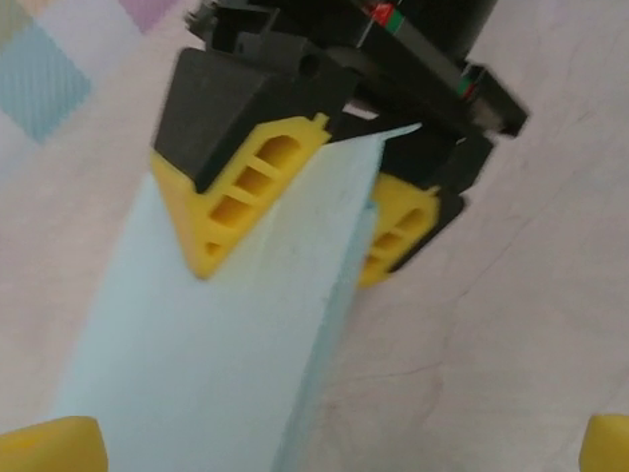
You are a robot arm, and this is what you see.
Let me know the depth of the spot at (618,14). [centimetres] 34.9 centimetres
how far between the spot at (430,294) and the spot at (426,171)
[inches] 5.0 inches
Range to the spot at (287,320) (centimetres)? 13.6 centimetres
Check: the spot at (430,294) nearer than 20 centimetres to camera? no
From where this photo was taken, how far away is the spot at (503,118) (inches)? 6.8 inches
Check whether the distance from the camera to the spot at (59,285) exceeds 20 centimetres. yes
